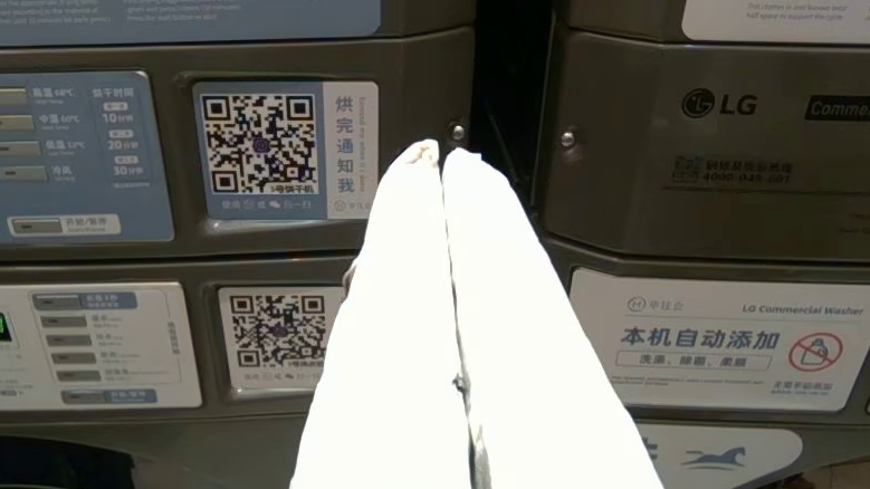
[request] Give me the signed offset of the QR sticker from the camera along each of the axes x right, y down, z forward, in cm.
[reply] -6.1, -5.5, 40.8
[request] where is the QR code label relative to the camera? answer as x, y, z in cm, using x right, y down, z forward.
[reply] -5.9, 5.9, 47.7
